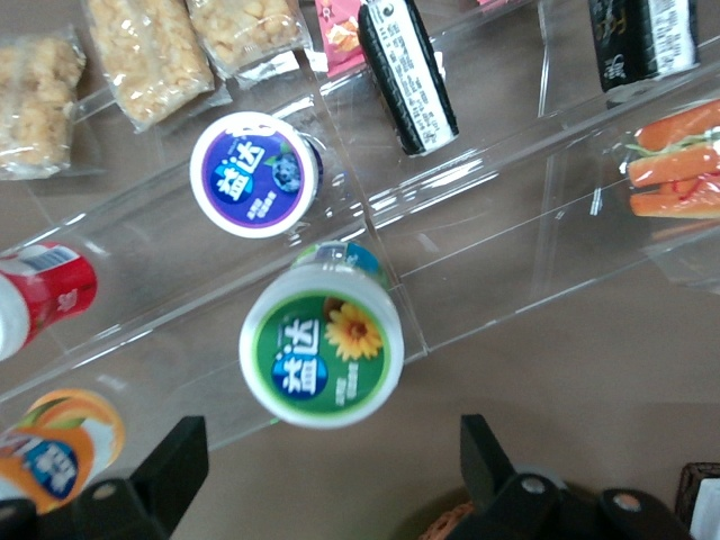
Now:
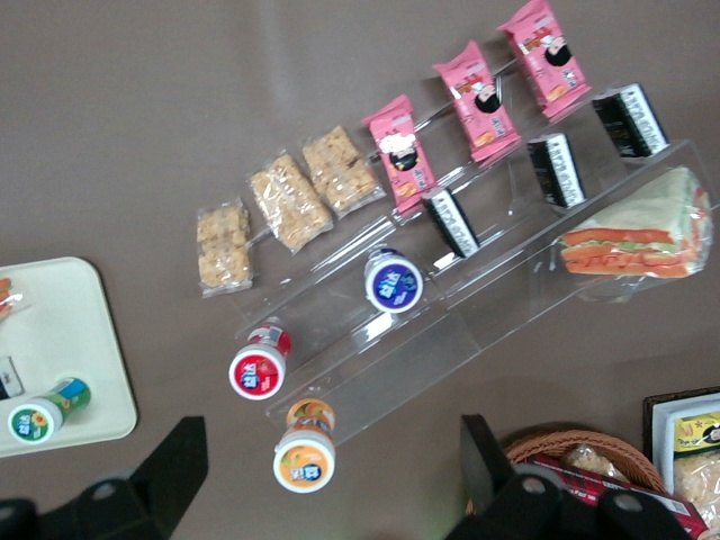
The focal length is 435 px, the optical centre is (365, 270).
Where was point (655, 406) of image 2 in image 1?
[705, 481]
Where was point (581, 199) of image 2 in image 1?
[686, 62]
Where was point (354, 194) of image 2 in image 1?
[250, 29]
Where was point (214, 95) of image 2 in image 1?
out of view
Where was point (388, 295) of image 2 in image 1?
[236, 194]
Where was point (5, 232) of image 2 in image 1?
out of view
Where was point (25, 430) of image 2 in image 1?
out of view
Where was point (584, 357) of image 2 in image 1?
[605, 387]
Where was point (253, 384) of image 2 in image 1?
out of view
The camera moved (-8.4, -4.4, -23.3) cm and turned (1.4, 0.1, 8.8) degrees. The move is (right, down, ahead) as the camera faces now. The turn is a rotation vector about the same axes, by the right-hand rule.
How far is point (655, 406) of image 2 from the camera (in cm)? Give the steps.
In image 1: (705, 481)
Lens distortion: small
Corrected for the turn = (705, 481) rotated by (-1.4, -0.1, -8.8) degrees = (737, 439)
Shift in x = 737 - 655 = 82 px
Pixels from centre = 737 - 365 = 372 px
Depth = (focal length * move right - pixels from centre * move ahead) / shift = (435 * (-8.4) - 372 * (-23.3)) / 82 = (-3654 - (-8667.6)) / 82 = 5013.6 / 82 = 61.1 cm
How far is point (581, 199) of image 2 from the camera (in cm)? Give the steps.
In image 1: (686, 62)
Lens distortion: small
Corrected for the turn = (686, 62) rotated by (-1.4, -0.1, -8.8) degrees = (647, 29)
Shift in y = 29 - 199 = -170 px
Pixels from centre = 29 - 270 = -241 px
Depth = (focal length * move down - pixels from centre * move ahead) / shift = (435 * (-4.4) - (-241) * (-23.3)) / (-170) = (-1914 - 5615.3) / (-170) = -7529.3 / (-170) = 44.3 cm
